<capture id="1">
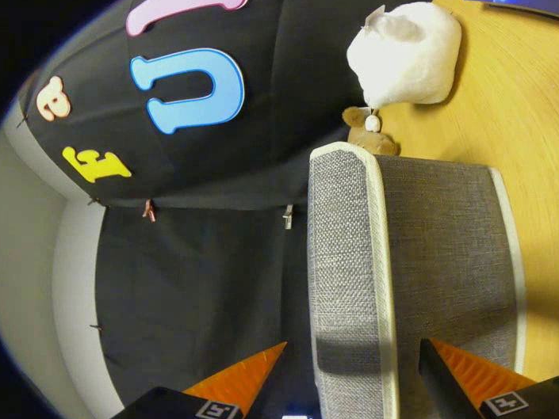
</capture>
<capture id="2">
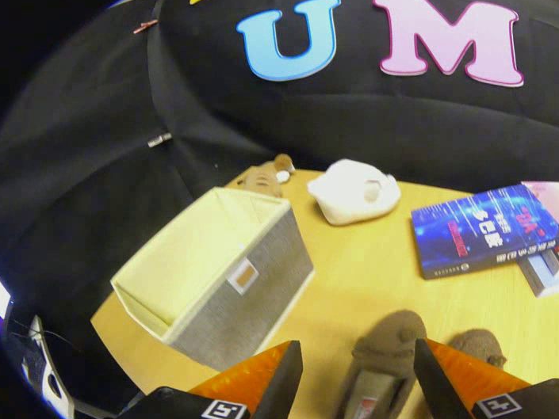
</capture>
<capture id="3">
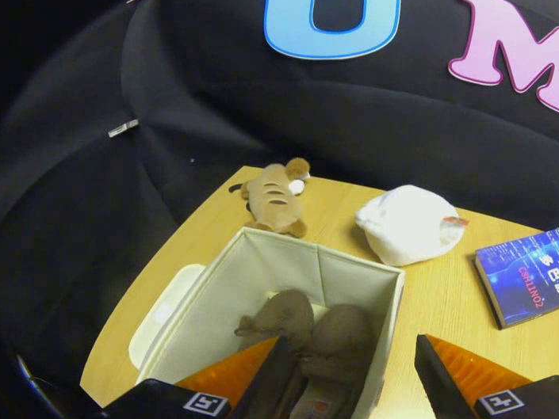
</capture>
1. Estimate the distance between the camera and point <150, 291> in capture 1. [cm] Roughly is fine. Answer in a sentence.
The z-distance from the camera to point <150, 291> in capture 1 is 114 centimetres.
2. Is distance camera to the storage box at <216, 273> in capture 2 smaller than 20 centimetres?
no
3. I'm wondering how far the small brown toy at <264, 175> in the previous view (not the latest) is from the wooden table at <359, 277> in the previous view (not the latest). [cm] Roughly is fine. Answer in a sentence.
The real-world distance between the wooden table at <359, 277> in the previous view (not the latest) and the small brown toy at <264, 175> in the previous view (not the latest) is approximately 45 centimetres.
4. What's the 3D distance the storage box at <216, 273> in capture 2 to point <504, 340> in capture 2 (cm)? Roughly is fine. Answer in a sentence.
As the crow flies, the storage box at <216, 273> in capture 2 to point <504, 340> in capture 2 is 41 centimetres.
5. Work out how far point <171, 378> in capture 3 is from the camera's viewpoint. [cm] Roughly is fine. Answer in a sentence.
The photo places point <171, 378> in capture 3 at a depth of 20 centimetres.
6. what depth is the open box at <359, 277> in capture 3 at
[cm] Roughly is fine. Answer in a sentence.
The depth of the open box at <359, 277> in capture 3 is 25 centimetres.
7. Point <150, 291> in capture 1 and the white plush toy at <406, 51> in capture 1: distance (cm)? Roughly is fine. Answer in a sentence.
The estimated distance from the white plush toy at <406, 51> in capture 1 to point <150, 291> in capture 1 is 138 centimetres.
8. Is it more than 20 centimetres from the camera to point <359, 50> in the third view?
yes
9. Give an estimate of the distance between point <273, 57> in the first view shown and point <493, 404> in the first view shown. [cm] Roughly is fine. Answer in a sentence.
The estimated distance from point <493, 404> in the first view shown to point <273, 57> in the first view shown is 67 centimetres.
